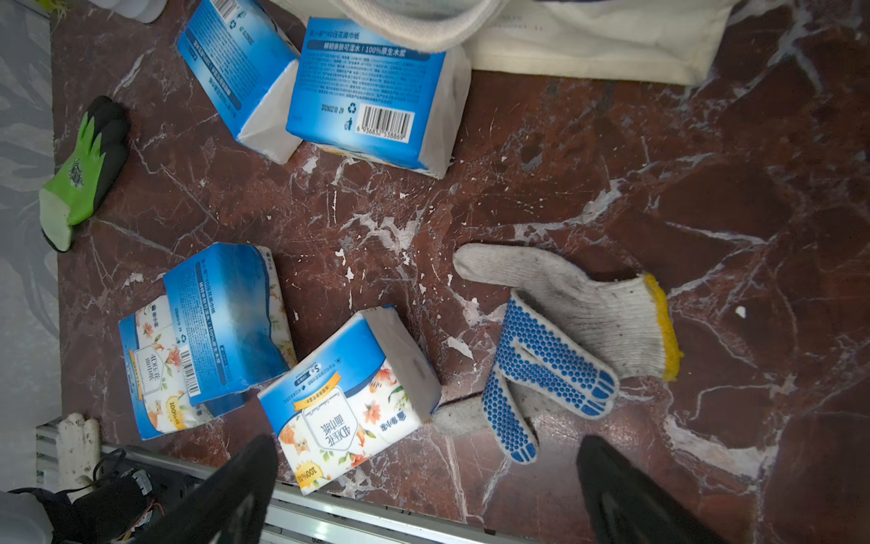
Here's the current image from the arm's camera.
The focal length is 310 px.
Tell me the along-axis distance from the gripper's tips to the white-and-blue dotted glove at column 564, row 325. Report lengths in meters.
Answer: 0.135 m
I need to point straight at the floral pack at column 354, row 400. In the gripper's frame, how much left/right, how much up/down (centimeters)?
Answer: 5.6 cm left, 9.7 cm down
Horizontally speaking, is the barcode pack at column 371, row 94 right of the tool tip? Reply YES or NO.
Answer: NO
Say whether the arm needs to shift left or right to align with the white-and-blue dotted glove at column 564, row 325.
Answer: Right
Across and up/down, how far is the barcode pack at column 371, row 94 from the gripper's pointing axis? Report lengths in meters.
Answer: 0.042 m left, 0.097 m up
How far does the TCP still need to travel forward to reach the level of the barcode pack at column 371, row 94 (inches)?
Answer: 7.8 in
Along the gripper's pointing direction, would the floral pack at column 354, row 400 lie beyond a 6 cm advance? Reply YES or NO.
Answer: YES
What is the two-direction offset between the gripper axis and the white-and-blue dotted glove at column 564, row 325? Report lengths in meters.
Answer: 0.107 m right, 0.053 m down
